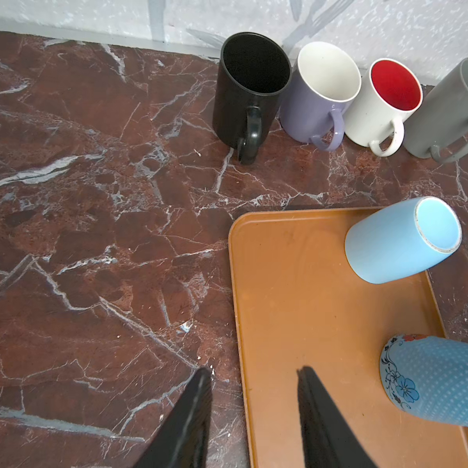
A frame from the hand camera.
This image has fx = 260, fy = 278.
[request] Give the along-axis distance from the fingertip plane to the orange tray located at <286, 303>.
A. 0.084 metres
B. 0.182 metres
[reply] B
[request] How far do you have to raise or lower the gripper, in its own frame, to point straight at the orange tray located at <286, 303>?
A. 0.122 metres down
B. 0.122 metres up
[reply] A
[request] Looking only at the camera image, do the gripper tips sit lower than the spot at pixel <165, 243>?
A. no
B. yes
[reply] B
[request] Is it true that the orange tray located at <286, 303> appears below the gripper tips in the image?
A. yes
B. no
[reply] B
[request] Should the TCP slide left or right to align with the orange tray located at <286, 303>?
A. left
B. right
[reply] B
